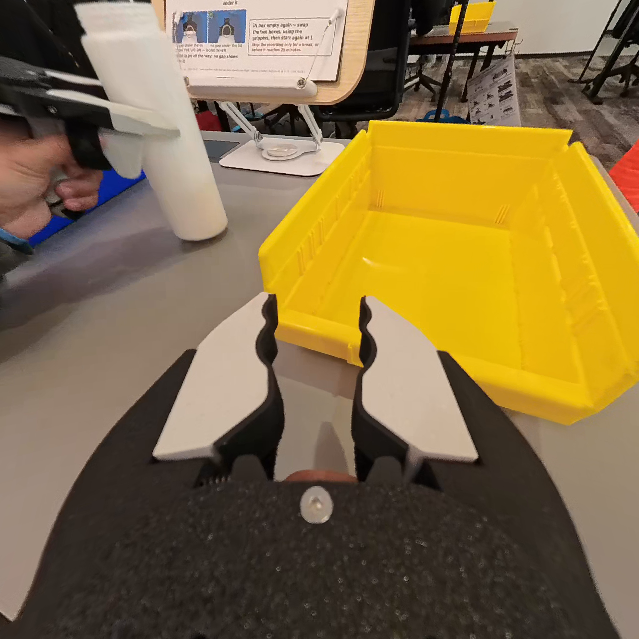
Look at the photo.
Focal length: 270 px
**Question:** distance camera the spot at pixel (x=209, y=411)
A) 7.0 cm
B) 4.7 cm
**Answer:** A)

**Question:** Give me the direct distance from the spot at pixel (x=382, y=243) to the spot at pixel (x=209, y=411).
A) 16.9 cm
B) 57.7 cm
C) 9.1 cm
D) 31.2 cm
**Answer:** D)

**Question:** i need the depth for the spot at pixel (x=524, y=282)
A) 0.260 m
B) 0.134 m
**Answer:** A)

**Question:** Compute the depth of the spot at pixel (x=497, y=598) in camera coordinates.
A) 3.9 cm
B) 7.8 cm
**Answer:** A)

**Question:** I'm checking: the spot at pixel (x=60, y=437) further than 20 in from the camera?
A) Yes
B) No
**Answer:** B)

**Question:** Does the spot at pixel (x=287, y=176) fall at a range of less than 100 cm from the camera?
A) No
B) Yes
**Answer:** B)

